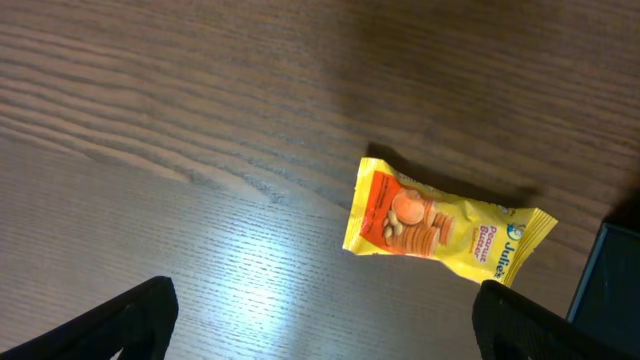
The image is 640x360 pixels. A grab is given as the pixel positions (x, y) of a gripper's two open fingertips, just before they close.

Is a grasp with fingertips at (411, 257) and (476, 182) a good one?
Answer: Yes

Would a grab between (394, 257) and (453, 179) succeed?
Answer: Yes

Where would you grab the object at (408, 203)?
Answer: [[429, 273], [454, 175]]

